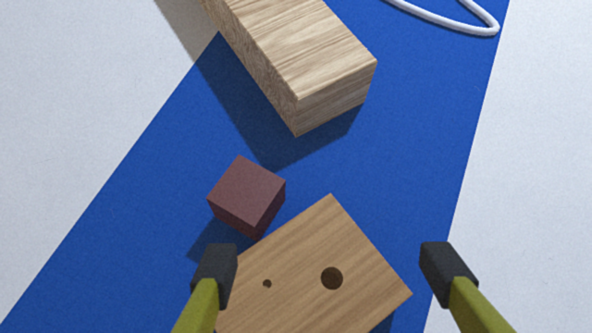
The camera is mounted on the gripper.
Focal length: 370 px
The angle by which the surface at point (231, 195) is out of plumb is 90°.
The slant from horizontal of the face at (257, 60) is 90°.
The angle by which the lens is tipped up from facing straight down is 26°.
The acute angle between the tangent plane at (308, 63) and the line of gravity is 90°.
